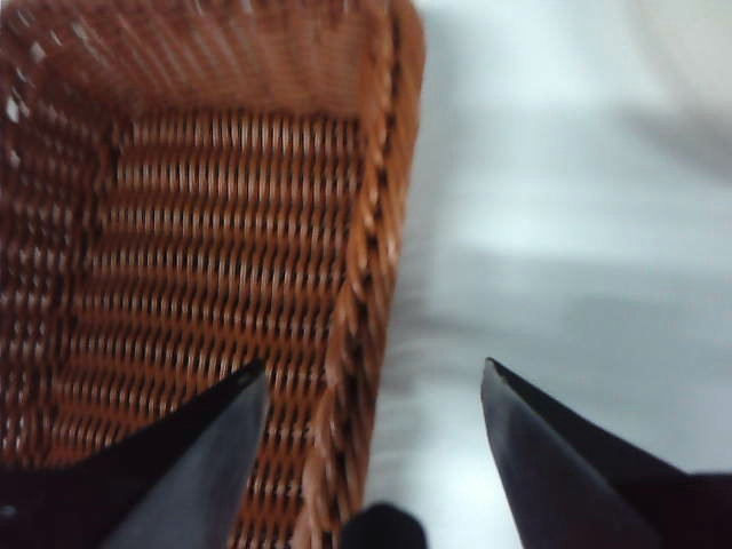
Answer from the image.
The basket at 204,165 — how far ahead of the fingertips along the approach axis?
around 5.1 inches
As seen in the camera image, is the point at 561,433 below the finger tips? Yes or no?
yes
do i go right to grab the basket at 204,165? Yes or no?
no
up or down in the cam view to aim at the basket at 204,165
up
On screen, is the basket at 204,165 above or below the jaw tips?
above
